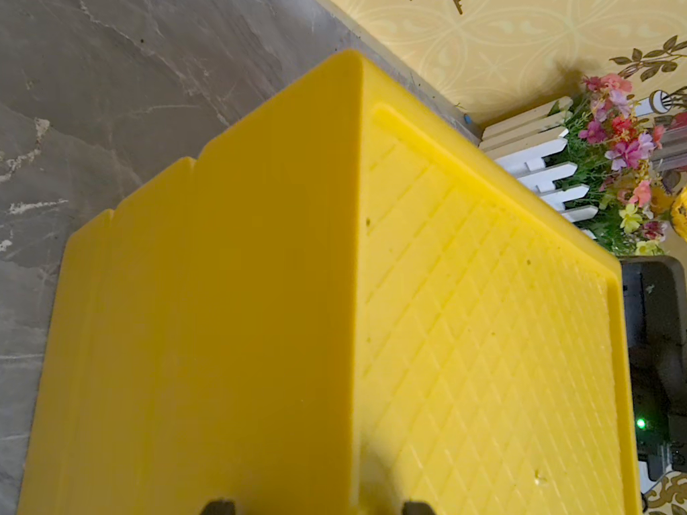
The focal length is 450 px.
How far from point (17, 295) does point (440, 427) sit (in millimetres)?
229

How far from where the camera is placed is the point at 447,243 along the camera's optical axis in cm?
12.0

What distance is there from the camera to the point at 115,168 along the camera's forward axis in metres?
0.27

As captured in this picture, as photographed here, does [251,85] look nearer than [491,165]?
No

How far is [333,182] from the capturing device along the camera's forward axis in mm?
98

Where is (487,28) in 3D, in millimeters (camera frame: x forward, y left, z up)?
(517, -155, 234)

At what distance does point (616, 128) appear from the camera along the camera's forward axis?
1.753 feet

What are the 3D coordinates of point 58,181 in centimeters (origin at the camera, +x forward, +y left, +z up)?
(24.7, 16.4, 4.0)

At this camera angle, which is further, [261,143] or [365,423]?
[261,143]

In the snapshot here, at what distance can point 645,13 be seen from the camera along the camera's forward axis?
1.626 feet

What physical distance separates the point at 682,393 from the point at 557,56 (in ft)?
1.33

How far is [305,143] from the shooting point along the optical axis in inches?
4.25

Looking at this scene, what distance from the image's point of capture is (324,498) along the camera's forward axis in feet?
0.27

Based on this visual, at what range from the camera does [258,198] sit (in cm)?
11.6

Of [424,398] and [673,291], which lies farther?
[673,291]

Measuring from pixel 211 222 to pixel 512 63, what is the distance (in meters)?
0.54

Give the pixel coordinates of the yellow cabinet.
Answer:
[205,336]

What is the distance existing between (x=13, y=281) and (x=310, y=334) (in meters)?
0.21
